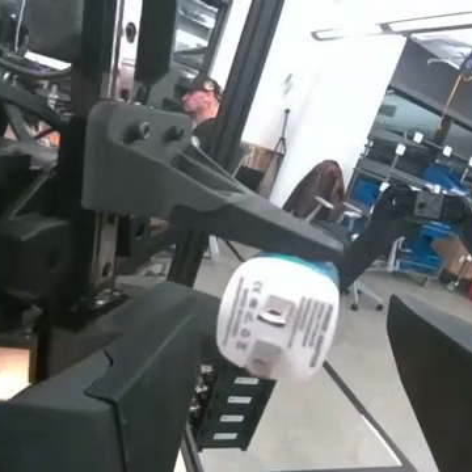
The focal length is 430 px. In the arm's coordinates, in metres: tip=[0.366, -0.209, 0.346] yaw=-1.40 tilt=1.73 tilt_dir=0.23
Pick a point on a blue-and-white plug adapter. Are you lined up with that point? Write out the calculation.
Blue-and-white plug adapter: at (278, 308)
Where the gripper would land, going straight down: (282, 364)
Offset right in the picture ≈ -0.005 m
Offset up in the picture ≈ 0.008 m
Picture right, in the arm's axes = (cos(yaw), sin(yaw)) = (cos(-1.40), sin(-1.40)) = (0.170, -0.985)
Picture up, in the arm's axes = (-sin(yaw), cos(yaw)) = (0.985, 0.170)
Move = offset right × picture right + offset up × picture up = -0.005 × (0.170, -0.985) + 0.008 × (0.985, 0.170) = (0.007, 0.006) m
Goal = tip + move = (0.366, -0.209) + (0.007, 0.006) = (0.373, -0.203) m
Distance to move = √(0.007² + 0.006²) = 0.009 m
Lined up (within 0.02 m)? 0.009 < 0.02, so yes
